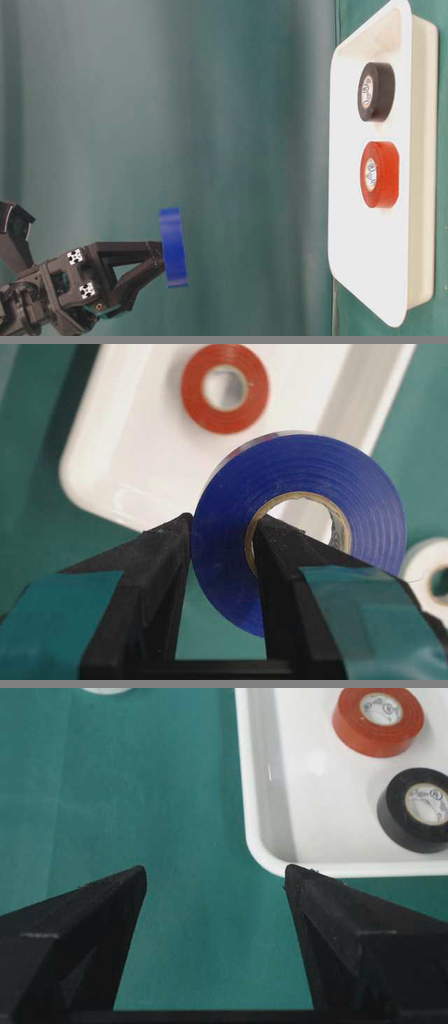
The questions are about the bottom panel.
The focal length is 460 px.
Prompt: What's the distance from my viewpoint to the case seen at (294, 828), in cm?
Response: It's about 35.0 cm away.

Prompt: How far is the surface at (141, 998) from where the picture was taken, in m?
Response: 0.290 m, roughly.

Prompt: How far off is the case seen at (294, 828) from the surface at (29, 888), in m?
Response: ~0.198 m

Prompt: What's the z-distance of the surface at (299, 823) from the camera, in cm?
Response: 35.2 cm from the camera.

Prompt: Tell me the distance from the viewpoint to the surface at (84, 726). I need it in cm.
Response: I'd estimate 38.5 cm.

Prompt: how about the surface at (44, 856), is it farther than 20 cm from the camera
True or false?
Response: True

